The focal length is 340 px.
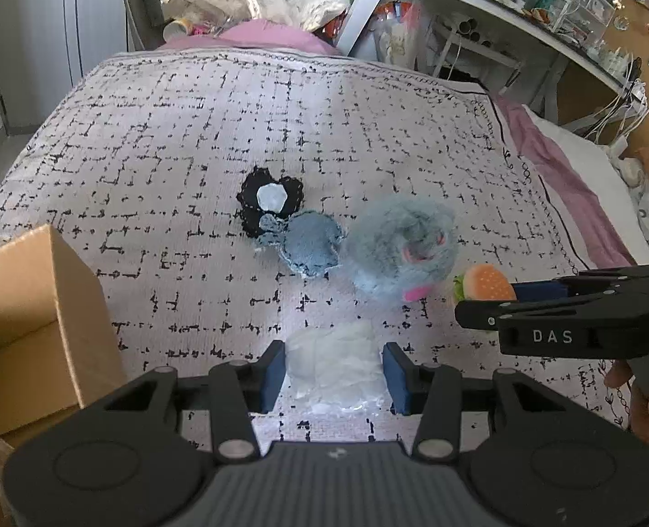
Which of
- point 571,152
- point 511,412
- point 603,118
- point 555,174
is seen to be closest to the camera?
point 511,412

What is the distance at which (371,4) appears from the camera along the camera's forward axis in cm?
56.2

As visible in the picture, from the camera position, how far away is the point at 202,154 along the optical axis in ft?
1.14

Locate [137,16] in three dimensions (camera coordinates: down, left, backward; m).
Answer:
(-0.537, 0.413, -0.511)

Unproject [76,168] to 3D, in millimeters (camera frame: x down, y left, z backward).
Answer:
(-110, 285, -304)

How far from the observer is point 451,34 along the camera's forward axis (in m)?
0.79

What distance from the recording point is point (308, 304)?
0.849ft

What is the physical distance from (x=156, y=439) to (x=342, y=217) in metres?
0.27

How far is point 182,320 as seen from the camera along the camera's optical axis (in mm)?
240

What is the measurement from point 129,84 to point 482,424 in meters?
0.59

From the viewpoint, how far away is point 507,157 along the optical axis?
0.48m

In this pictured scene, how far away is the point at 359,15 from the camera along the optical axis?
60.9 centimetres

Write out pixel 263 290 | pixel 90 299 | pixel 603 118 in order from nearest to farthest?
pixel 90 299, pixel 263 290, pixel 603 118

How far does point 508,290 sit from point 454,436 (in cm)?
18.6

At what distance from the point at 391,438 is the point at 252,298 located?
0.14 m

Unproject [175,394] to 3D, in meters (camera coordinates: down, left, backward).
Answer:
(0.036, 0.042, -0.084)

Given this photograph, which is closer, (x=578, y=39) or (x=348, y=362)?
(x=348, y=362)

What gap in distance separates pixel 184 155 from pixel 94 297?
0.695 ft

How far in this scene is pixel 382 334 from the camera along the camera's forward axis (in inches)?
9.94

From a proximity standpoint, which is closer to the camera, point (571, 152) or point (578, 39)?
point (571, 152)

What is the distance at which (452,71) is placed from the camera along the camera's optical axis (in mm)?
982

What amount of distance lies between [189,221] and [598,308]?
304 mm
